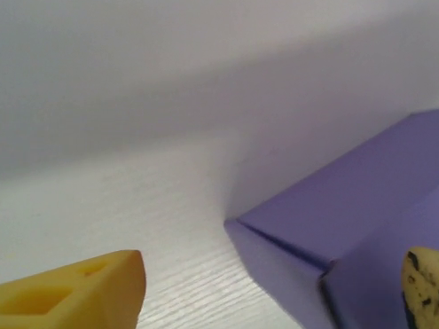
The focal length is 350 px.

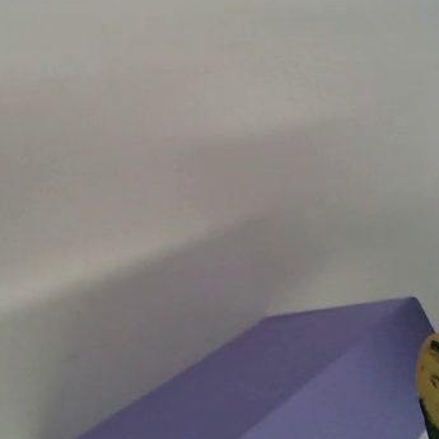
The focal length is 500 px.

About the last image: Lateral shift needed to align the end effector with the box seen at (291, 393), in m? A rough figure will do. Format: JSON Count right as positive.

{"right_m": 0.04}

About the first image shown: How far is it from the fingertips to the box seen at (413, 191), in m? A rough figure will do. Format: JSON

{"answer_m": 0.06}

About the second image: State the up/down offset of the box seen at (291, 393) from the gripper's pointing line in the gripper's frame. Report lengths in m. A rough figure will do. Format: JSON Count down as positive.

{"down_m": 0.07}

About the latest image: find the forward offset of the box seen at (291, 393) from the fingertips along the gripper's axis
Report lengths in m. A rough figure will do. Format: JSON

{"answer_m": 0.05}

